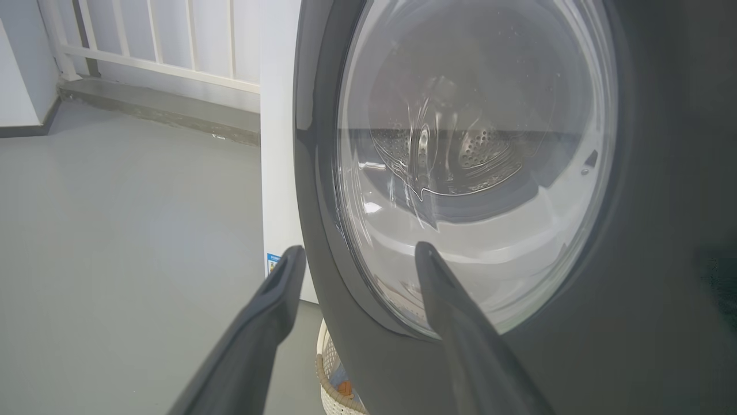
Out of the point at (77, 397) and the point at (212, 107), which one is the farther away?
The point at (212, 107) lies farther out.
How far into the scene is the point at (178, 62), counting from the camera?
Depth: 1.132 metres.
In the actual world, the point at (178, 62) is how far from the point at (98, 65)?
Roughly 0.428 metres.
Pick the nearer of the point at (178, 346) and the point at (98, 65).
The point at (178, 346) is closer.
